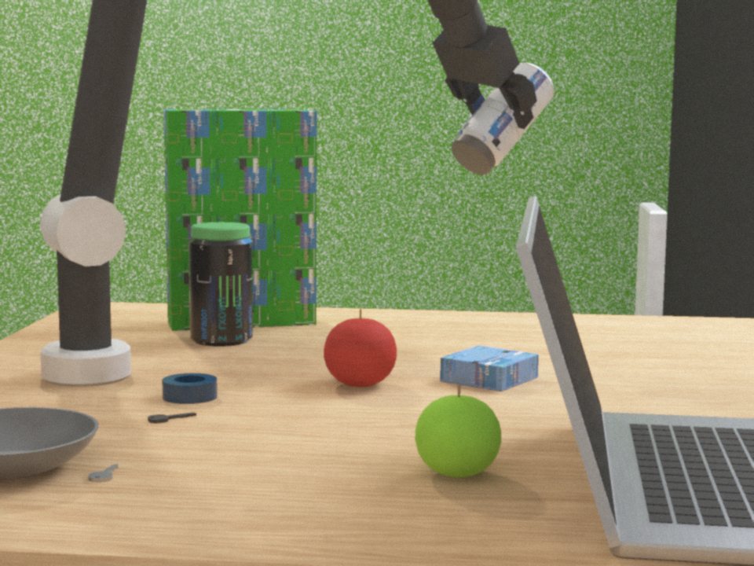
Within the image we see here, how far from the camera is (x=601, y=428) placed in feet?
3.48

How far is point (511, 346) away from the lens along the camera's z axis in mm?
1553

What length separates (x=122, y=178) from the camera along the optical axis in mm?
4252

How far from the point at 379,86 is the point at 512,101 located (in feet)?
10.13

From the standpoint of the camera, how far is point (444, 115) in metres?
4.66

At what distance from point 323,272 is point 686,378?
323.1 cm

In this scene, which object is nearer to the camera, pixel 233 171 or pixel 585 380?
pixel 585 380

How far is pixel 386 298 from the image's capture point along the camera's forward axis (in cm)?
468.2

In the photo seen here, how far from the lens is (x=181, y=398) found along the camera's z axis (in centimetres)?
126.2

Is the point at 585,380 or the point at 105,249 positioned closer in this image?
the point at 585,380

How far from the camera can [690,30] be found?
4.88m

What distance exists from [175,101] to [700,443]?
341.3 centimetres

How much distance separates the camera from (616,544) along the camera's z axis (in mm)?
859

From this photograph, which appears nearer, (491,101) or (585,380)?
(585,380)

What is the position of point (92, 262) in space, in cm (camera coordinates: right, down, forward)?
(-29.7, -2.2, 131.8)

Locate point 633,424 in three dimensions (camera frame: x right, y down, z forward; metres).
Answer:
(0.234, 0.129, 1.151)

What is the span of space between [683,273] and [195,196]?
3.69m

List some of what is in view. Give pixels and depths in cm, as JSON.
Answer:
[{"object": "jar", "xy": [497, 125], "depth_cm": 152.4}]
